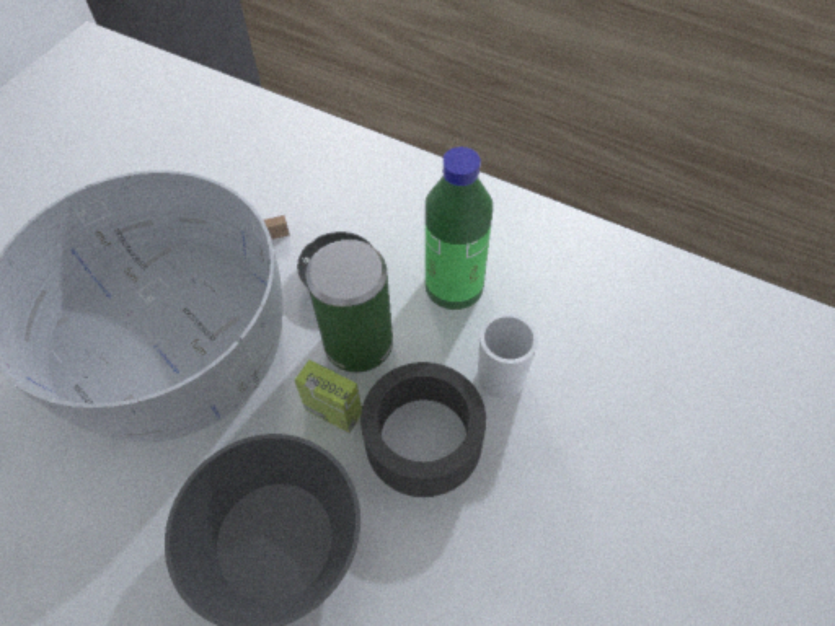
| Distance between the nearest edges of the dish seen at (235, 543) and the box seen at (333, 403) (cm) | 3.5 |
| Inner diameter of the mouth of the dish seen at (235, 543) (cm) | 13.9 |
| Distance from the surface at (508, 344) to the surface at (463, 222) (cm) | 12.5 |
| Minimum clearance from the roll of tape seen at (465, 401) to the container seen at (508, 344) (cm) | 1.9 |
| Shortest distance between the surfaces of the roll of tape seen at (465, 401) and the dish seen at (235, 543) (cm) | 2.5 |
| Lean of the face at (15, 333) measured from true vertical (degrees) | 6 |
